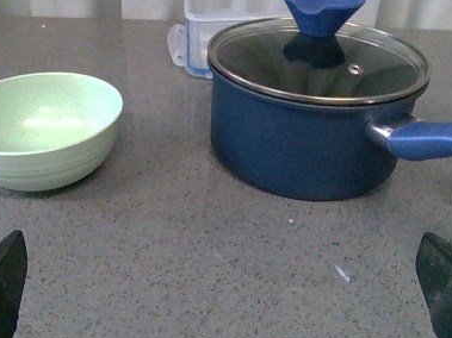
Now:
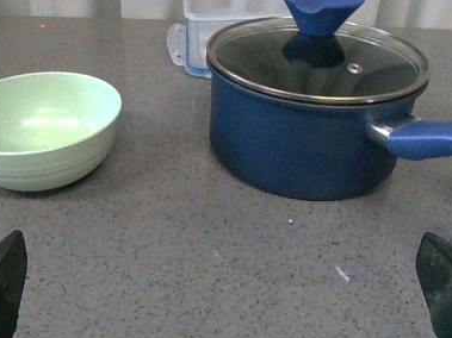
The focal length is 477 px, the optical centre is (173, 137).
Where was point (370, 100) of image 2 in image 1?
[370, 101]
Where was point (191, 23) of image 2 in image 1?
[192, 23]
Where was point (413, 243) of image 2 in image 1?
[413, 243]
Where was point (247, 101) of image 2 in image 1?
[248, 102]
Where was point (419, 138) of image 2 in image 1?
[419, 139]
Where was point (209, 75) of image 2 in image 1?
[210, 76]
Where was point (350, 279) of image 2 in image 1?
[350, 279]
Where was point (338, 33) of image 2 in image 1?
[338, 34]
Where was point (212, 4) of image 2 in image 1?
[213, 4]
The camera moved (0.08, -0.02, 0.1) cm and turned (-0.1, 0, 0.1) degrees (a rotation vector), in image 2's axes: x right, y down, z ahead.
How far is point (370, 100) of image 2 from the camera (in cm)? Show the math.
Match in image 1: (370, 101)
Lens distortion: small
With the camera's turn undone = (370, 101) rotated by (0.1, 0, -0.1) degrees = (370, 100)
Shift in x = 370 - 370 = 0 px, too small to triangulate
Estimated depth ≈ 30.6 cm
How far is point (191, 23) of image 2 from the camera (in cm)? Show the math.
Match in image 1: (192, 23)
Lens distortion: small
With the camera's turn undone = (192, 23) rotated by (0.1, 0, -0.1) degrees = (192, 22)
Shift in x = 192 - 191 = 1 px, too small to triangulate
Estimated depth ≈ 52.8 cm
